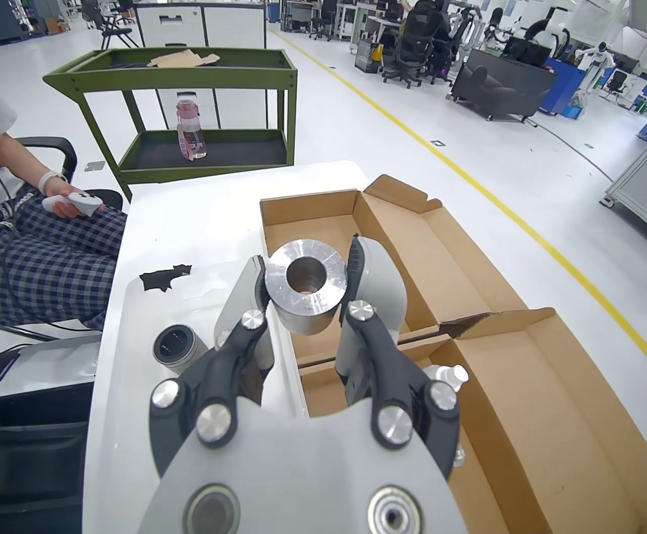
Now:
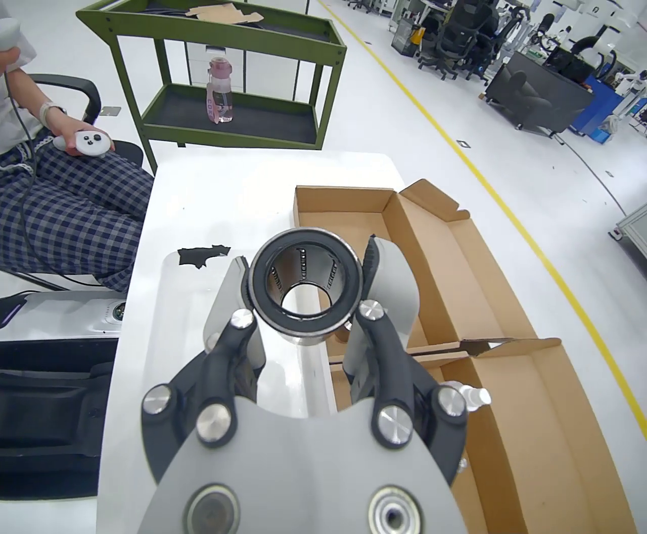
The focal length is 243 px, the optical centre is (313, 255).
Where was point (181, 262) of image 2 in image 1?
[145, 287]
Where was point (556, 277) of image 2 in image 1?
[555, 254]
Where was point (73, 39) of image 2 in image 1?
[54, 104]
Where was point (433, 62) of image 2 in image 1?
[397, 74]
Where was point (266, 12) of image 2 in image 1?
[223, 52]
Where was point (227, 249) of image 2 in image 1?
[188, 267]
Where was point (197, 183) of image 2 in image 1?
[168, 215]
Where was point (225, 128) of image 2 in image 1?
[200, 163]
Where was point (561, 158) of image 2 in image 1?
[537, 139]
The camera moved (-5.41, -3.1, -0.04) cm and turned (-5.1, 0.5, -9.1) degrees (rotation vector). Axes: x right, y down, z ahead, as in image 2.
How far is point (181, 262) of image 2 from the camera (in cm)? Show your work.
Match in image 1: (145, 287)
Lens distortion: small
Without the rotation = (145, 287) rotated by (5.1, -0.5, 9.1) degrees = (141, 238)
Shift in x = 141 - 181 = -40 px
Pixels from centre = 141 - 313 = -172 px
Depth = (focal length · move right - pixels from centre · move ahead) / shift = (243 · (-5.41) - (-172) · (-0.04)) / (-40) = (-1314.63 - 6.88) / (-40) = -1321.51 / (-40) = 33.0 cm
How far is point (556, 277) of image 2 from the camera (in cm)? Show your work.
Match in image 1: (555, 254)
Lens distortion: too large to triangulate
Depth ≈ 140.1 cm
